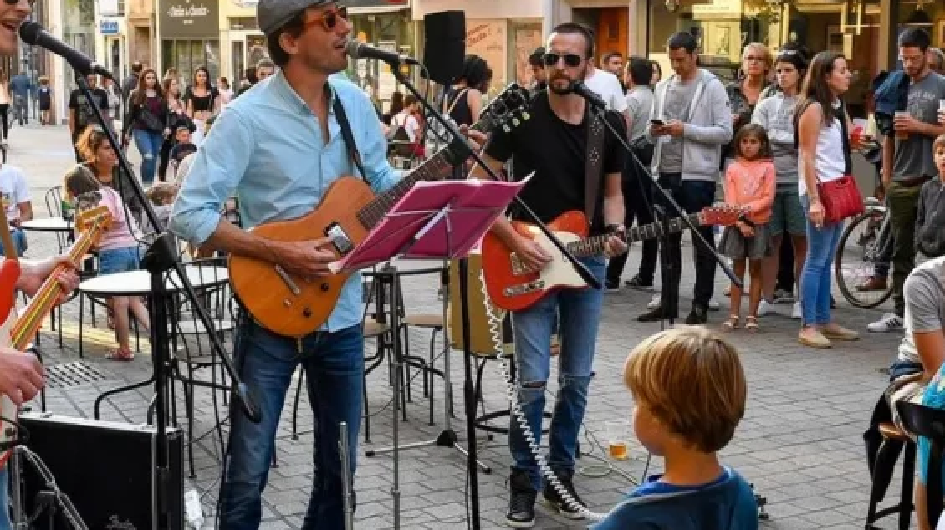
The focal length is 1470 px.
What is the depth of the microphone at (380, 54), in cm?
510.2
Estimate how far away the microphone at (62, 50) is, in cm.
356.1
